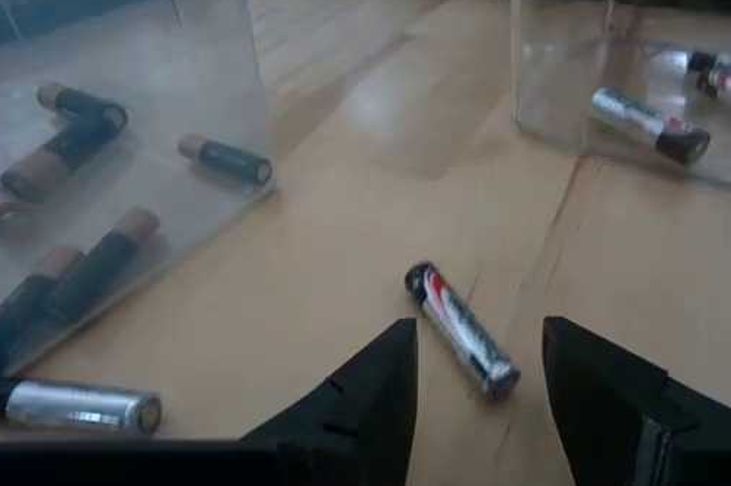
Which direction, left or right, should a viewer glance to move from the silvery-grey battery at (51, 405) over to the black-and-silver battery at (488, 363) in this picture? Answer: right
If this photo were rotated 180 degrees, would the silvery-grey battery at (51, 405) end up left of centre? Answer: no
